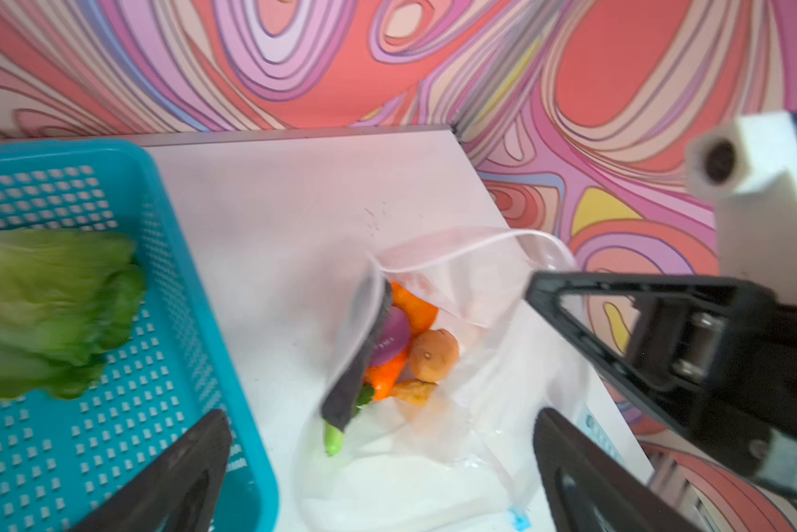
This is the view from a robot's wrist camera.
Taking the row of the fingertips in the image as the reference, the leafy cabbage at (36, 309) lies above it.
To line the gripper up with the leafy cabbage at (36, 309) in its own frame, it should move 10.0 in to the left and 2.1 in down.
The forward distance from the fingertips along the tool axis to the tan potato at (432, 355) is 8.6 in.
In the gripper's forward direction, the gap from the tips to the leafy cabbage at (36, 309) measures 5.2 in.
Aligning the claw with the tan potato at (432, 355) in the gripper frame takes 2.6 in to the right and 7.3 in down.
